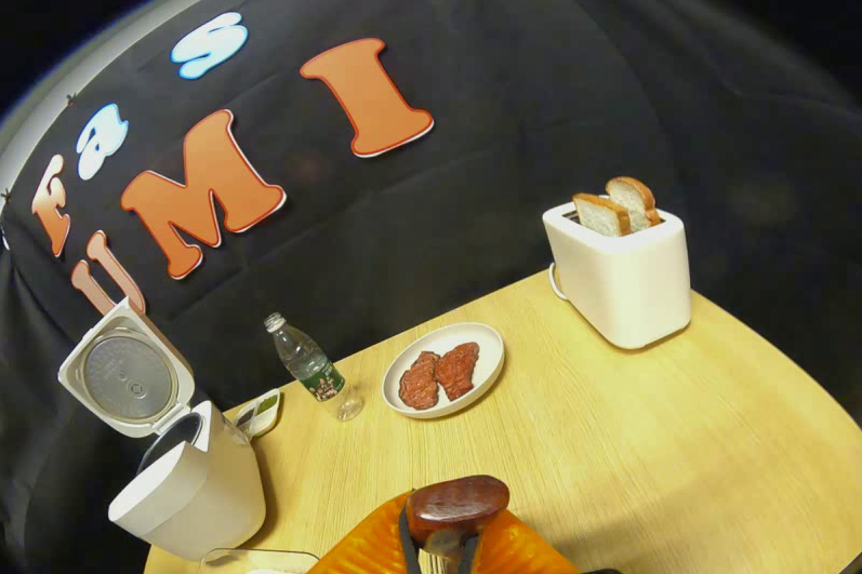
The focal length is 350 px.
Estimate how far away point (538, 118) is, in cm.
51.0
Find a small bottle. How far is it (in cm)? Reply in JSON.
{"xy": [314, 372], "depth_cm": 49.0}
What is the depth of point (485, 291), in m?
0.73
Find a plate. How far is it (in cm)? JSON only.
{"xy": [443, 339], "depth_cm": 57.2}
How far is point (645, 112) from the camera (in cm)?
47.1
